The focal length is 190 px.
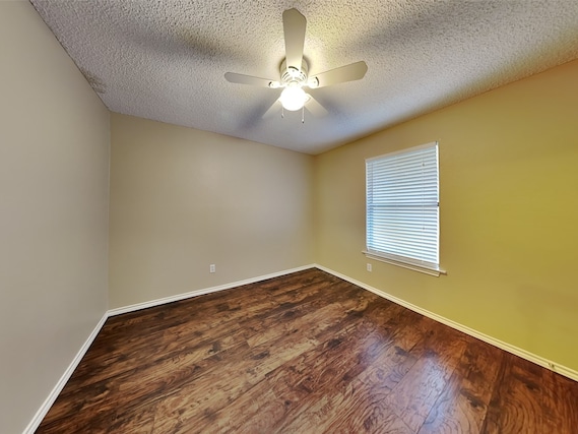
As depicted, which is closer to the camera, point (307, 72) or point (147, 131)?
point (307, 72)

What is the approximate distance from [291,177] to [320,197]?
0.72 meters

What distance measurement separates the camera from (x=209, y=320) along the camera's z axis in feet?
6.98

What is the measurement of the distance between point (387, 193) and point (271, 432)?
2728 millimetres

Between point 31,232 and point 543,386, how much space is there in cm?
343

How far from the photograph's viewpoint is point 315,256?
4.04 metres

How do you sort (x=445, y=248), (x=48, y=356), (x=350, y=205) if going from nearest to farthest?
1. (x=48, y=356)
2. (x=445, y=248)
3. (x=350, y=205)

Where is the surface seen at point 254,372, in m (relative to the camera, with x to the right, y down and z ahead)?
(-0.27, 1.19, 1.49)

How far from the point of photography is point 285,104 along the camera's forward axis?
1.47m

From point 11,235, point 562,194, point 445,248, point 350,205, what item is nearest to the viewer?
point 11,235

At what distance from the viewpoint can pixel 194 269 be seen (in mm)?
2688

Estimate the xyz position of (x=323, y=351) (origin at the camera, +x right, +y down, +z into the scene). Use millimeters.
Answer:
(295, 1179, 1733)

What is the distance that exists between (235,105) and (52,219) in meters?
1.76

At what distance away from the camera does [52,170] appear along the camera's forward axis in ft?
3.90

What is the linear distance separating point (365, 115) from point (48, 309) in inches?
126

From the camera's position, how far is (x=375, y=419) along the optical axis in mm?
1192

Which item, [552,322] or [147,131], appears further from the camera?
[147,131]

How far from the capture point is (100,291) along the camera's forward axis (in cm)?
195

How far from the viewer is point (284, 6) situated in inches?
43.0

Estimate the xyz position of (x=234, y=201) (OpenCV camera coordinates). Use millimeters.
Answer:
(-873, -243, 3009)

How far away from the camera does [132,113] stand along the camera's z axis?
86.2 inches

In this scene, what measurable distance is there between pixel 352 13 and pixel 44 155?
2.02 metres

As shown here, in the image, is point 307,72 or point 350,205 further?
point 350,205
